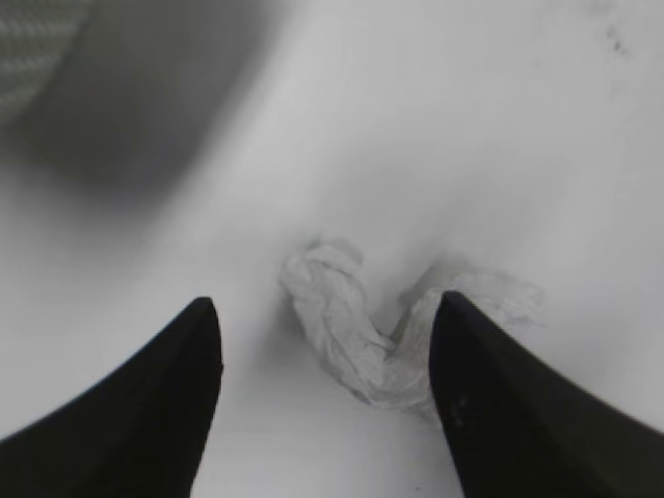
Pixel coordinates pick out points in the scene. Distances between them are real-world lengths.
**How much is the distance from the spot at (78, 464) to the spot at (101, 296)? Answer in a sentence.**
The vector from the spot at (78, 464) to the spot at (101, 296) has a length of 118 mm.

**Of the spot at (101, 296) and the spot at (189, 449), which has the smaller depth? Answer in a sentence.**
From the camera's viewpoint, the closer of the spot at (101, 296) and the spot at (189, 449) is the spot at (189, 449).

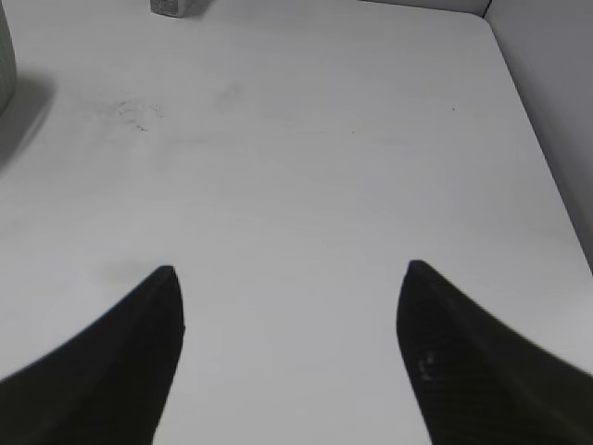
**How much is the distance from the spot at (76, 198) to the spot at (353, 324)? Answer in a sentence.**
The vector from the spot at (76, 198) to the spot at (353, 324) has a length of 252 mm.

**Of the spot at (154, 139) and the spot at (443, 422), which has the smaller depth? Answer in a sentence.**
From the camera's viewpoint, the closer of the spot at (154, 139) and the spot at (443, 422) is the spot at (443, 422).

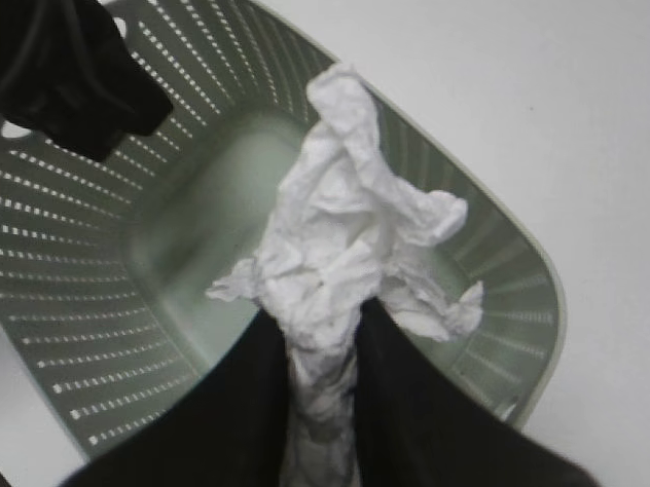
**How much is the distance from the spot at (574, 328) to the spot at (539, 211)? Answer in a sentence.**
The vector from the spot at (574, 328) to the spot at (539, 211) has a length of 63 mm.

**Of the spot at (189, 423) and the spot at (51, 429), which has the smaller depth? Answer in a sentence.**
From the camera's viewpoint, the closer of the spot at (189, 423) and the spot at (51, 429) is the spot at (189, 423).

